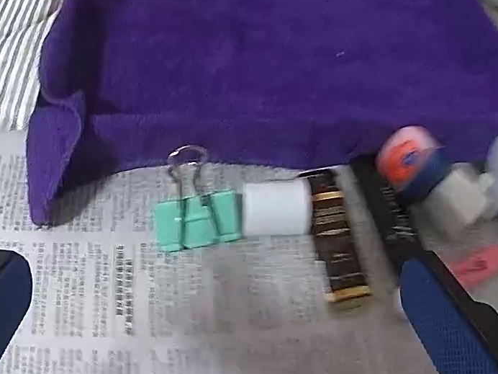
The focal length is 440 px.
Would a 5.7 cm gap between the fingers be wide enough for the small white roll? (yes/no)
Yes
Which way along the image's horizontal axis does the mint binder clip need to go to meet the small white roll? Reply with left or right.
Right
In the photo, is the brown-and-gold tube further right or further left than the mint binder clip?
Right
